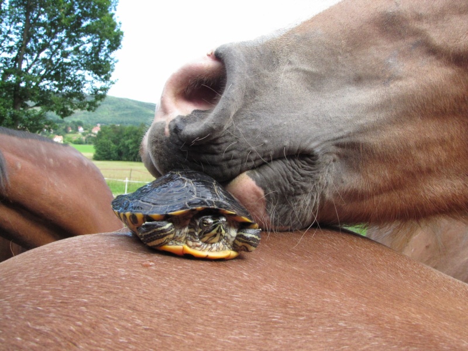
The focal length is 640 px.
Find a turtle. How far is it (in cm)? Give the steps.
Pixel: (189, 216)
Opposite edges: (114, 199), (259, 234)
Apparent size = sqrt((259 - 114)^2 + (234 - 199)^2) = 149 px
Physical size: about 12.5 cm
Depth = focal length * physical size / apparent size = 640 * 12.5 / 149 = 53.7 cm
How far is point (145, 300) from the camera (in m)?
0.437
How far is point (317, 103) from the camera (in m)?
0.650
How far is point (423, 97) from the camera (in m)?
0.677
